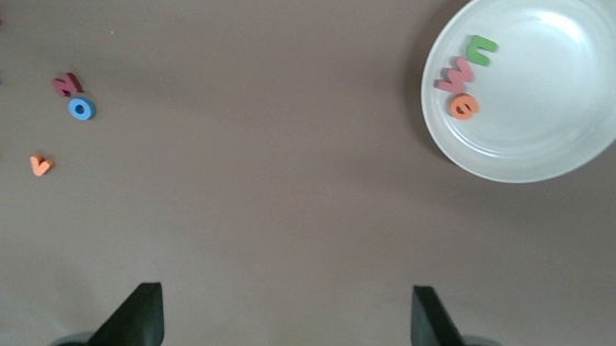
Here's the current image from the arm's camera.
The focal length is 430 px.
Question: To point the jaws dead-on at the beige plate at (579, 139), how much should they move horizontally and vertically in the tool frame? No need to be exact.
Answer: You'd move 27 centimeters to the right and 3 centimeters up.

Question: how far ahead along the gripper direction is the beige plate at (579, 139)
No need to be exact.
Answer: Around 25 centimeters forward.

